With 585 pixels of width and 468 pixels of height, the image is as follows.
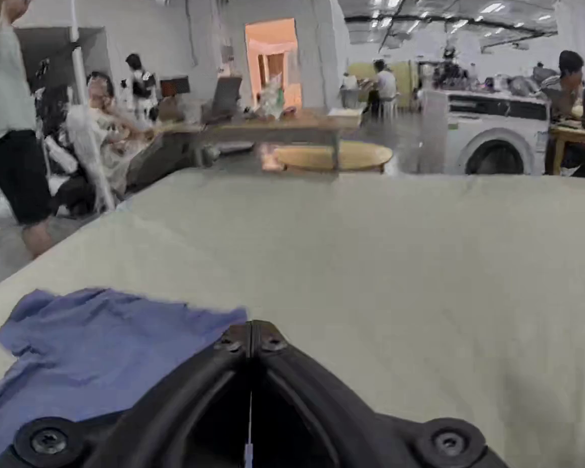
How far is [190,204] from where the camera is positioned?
785 millimetres

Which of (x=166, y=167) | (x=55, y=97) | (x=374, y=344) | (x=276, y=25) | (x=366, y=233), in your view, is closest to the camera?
(x=374, y=344)

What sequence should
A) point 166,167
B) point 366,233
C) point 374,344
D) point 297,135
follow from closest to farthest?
point 374,344 → point 366,233 → point 297,135 → point 166,167

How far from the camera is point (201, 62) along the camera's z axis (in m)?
4.938

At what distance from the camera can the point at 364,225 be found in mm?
646

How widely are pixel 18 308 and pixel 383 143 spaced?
453.0 cm

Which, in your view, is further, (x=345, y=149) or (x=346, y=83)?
(x=346, y=83)

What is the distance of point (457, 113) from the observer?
43.64 inches

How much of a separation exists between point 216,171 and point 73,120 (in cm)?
105.8

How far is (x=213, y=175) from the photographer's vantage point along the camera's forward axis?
104.0cm

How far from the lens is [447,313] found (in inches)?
15.42

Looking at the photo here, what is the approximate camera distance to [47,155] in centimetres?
197.1

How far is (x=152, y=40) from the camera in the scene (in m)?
4.017

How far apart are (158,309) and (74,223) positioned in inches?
90.58

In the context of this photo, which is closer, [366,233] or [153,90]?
[366,233]

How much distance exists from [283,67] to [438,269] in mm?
6244

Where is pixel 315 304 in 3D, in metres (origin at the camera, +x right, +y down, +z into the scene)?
(0.036, 0.106, 0.428)

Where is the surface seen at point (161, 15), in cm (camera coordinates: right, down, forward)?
(-242.6, -424.9, 407.4)

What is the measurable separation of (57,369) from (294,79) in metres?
6.433

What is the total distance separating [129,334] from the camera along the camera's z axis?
340mm

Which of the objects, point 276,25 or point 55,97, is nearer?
point 55,97

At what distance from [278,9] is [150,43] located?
277.6cm

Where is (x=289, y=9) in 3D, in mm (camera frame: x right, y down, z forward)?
(119, -4601, 4738)
